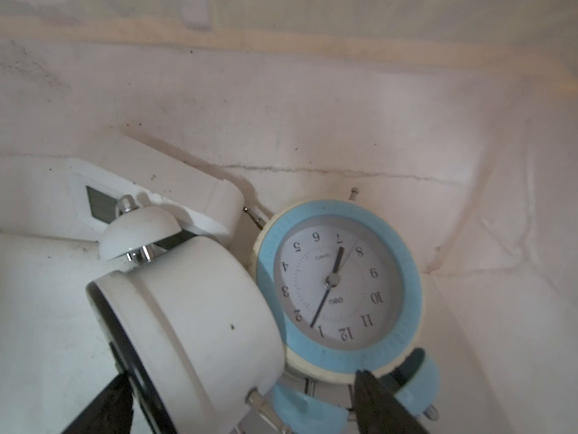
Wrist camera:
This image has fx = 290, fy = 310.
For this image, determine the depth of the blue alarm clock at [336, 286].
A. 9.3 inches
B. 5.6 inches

B

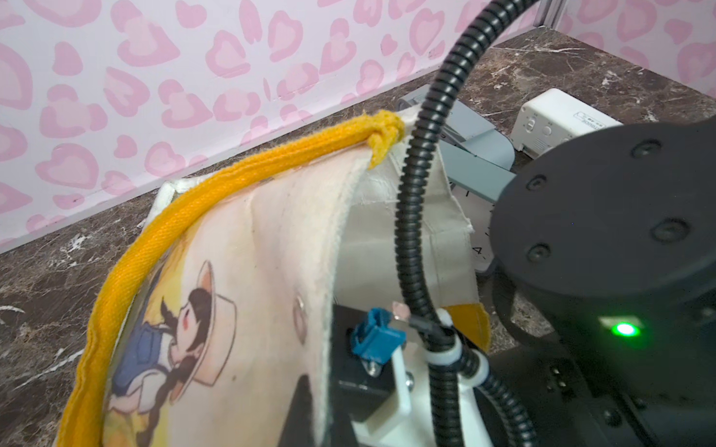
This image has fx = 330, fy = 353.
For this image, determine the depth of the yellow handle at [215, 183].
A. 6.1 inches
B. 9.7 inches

A

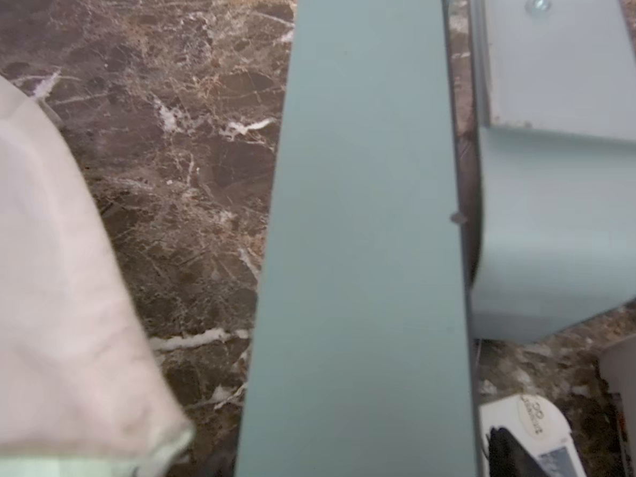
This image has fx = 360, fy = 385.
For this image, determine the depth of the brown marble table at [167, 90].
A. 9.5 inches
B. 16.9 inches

A

